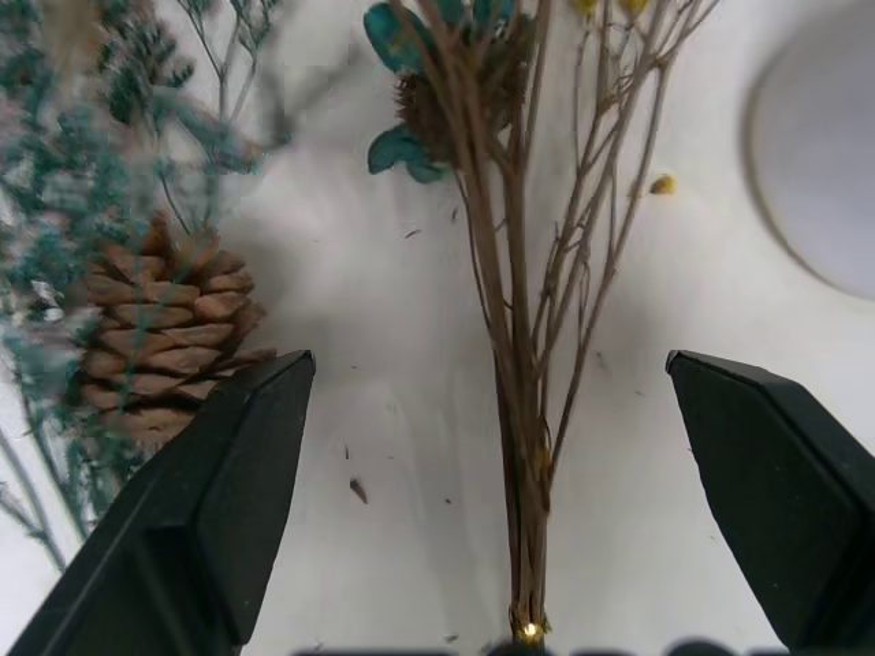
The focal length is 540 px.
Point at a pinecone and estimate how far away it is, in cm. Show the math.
Pixel: (181, 313)
Edges: (80, 389), (241, 259)
Size in pixels = √((241 − 80)² + (389 − 259)²) = 207 px
Real size ≈ 4.1 cm
Distance = focal length × real size ÷ size in pixels = 540 × 4.1 ÷ 207 = 10.7 cm
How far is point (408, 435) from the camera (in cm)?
13.6
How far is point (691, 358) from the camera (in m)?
0.10
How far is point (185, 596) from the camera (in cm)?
6.2
